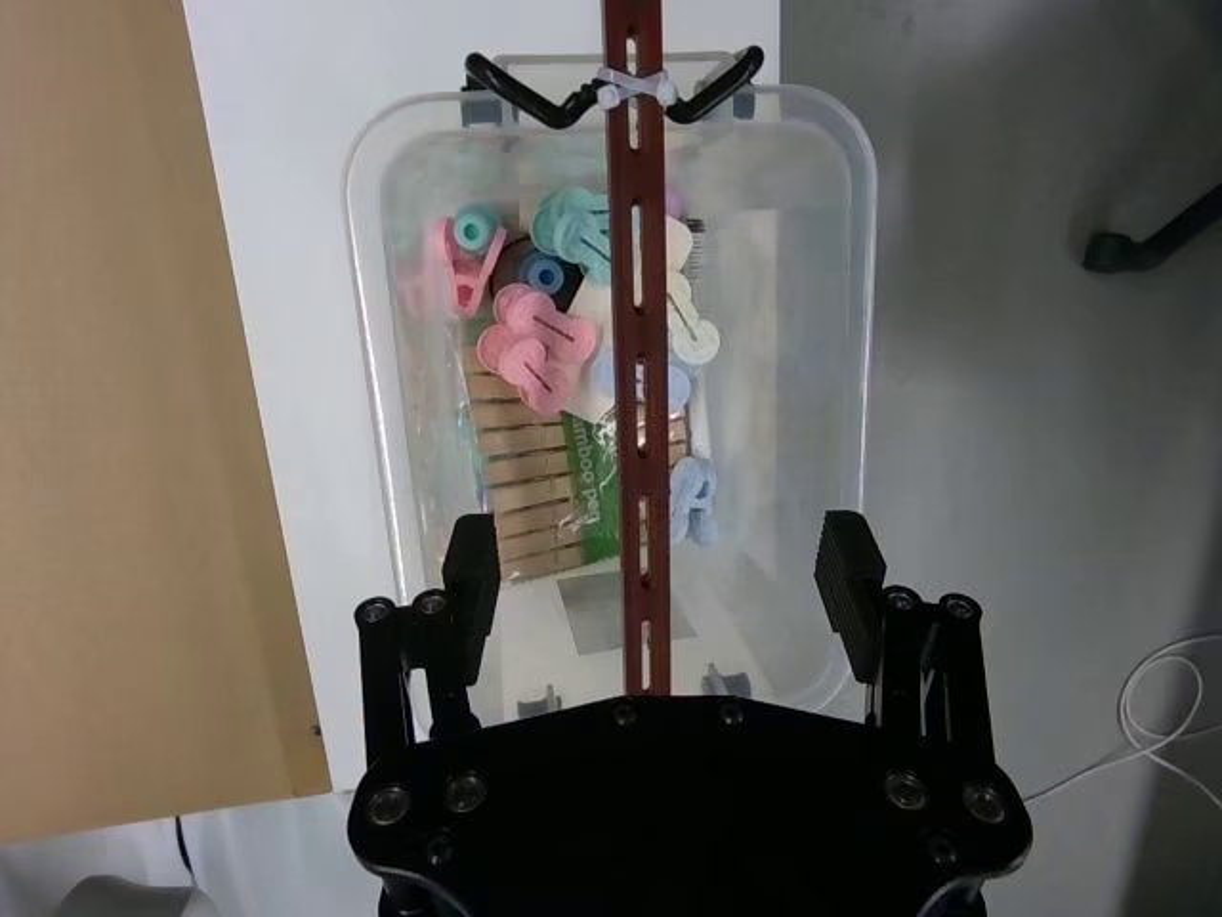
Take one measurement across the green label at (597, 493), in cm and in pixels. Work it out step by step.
Real span ≈ 8.1 cm
Edges: (586, 423), (607, 557)
Apparent span = √((607 - 586)² + (557 - 423)²) = 136 px
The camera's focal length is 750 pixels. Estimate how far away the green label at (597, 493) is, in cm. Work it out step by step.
Distance = focal length · real span / apparent span = 750 · 8.1 / 136 = 44.7 cm
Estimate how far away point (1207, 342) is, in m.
1.19
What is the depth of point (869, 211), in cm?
28.1
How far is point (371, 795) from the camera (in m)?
0.11
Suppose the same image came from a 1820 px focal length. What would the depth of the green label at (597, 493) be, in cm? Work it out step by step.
Distance = focal length · real span / apparent span = 1820 · 8.1 / 136 = 108.4 cm
